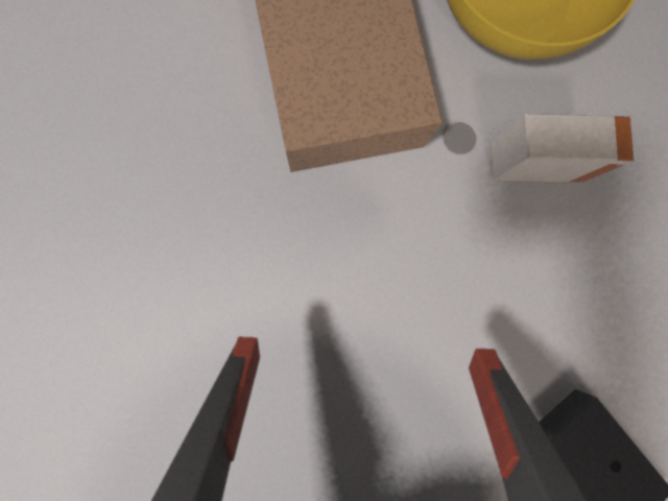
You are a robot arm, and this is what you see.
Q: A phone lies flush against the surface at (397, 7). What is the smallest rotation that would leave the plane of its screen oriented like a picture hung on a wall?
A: Approx. 90 degrees
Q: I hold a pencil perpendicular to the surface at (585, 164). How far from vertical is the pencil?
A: Approx. 89 degrees
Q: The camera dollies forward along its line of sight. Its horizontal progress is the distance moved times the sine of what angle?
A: Approx. 7 degrees
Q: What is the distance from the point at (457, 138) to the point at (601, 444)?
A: Approx. 7 inches
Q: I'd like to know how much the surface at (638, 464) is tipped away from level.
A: Approx. 0 degrees
